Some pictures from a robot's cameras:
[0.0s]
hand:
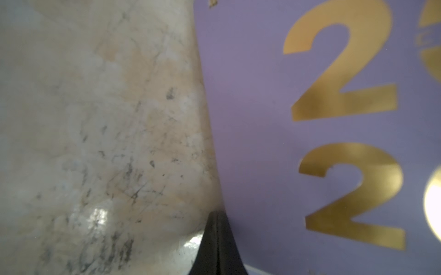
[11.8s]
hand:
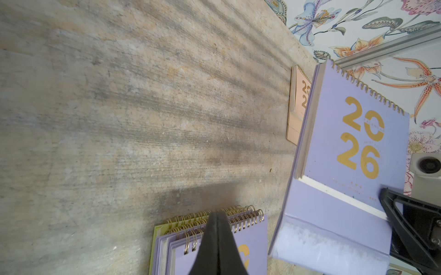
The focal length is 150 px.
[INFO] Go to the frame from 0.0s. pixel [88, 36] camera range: 0.069 m
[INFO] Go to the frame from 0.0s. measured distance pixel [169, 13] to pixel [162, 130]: 0.057 m
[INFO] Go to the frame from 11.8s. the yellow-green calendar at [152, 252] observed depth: 0.173 m
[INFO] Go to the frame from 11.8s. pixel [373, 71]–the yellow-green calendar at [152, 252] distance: 0.851 m
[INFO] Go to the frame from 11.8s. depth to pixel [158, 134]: 0.192 m
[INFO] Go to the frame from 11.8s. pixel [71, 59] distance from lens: 0.144 m
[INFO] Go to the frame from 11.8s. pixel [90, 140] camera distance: 0.149 m
